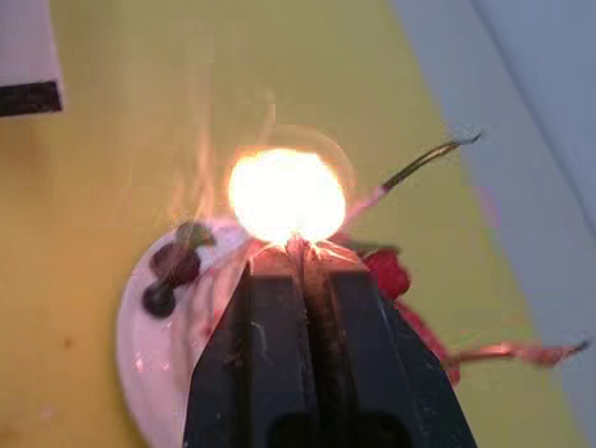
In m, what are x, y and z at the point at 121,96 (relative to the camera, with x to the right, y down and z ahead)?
(-0.089, -0.064, 0.244)

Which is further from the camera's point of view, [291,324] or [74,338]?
[74,338]

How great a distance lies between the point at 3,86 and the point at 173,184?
94 mm

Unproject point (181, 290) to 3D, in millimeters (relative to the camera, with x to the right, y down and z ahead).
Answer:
(-46, 26, 197)

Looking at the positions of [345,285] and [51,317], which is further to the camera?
[51,317]

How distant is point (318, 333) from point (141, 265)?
0.460ft

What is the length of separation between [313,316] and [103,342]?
0.444 ft

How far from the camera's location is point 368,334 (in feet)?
0.233

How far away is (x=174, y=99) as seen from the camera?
267 mm

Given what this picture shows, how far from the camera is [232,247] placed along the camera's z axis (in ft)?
0.733

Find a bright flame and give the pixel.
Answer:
(287,193)

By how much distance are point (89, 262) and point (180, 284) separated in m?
0.038

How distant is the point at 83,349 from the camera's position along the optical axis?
0.597 ft

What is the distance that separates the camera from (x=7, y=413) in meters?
0.157

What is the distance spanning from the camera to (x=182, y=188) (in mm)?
244

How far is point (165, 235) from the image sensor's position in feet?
0.703

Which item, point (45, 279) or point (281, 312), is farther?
point (45, 279)

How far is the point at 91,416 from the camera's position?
17.4cm
